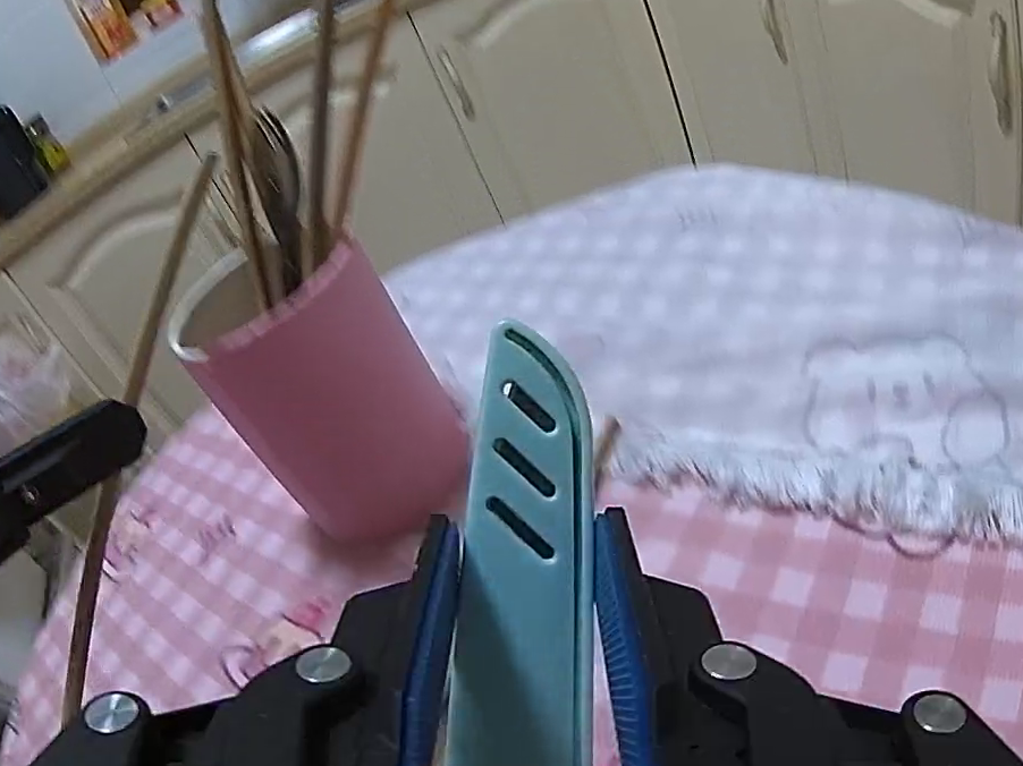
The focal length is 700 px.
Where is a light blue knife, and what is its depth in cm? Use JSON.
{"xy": [517, 718], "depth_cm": 9.4}
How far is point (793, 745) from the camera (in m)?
0.063
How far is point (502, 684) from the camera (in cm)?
9.8
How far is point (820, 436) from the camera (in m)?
0.231
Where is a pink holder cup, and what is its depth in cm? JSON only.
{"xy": [322, 381], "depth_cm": 23.1}
